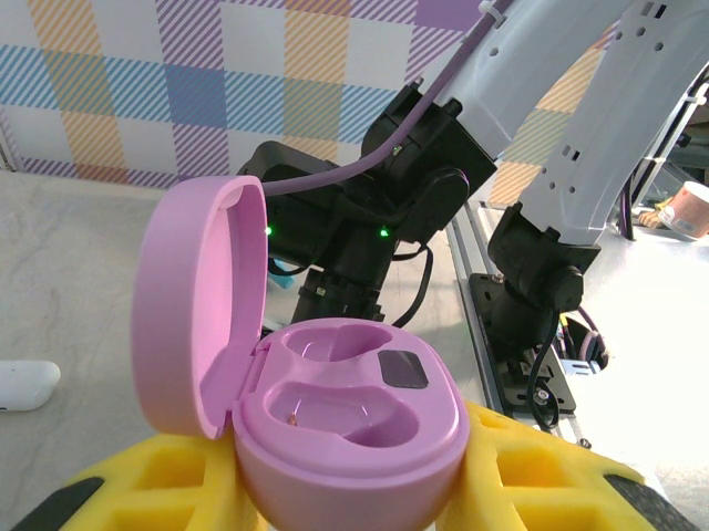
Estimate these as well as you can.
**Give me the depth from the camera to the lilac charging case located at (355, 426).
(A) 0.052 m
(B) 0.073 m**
B

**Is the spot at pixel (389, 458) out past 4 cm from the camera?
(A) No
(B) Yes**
B

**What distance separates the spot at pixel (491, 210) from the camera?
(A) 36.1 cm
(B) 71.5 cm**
B

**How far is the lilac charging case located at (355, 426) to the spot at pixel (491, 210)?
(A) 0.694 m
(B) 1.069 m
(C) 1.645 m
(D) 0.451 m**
A

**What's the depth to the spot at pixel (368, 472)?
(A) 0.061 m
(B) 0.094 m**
A

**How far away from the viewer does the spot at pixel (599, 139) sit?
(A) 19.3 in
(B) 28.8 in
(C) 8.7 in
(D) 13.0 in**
D

